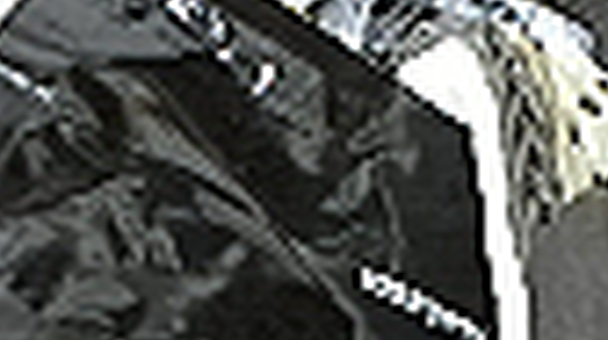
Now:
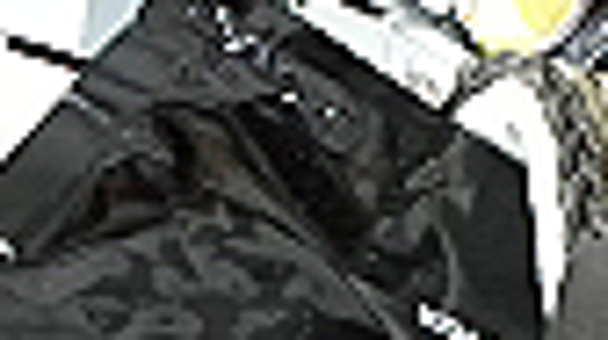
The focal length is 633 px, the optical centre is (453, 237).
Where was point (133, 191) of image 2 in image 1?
moved
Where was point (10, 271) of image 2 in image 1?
moved
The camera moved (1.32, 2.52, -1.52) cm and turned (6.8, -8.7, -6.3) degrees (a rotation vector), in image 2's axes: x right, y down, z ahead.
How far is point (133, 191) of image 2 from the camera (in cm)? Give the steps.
In image 1: it moved, so can't triangulate
Depth ≈ 19.2 cm
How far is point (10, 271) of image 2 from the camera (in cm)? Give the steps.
In image 1: it moved, so can't triangulate
Depth ≈ 17.4 cm
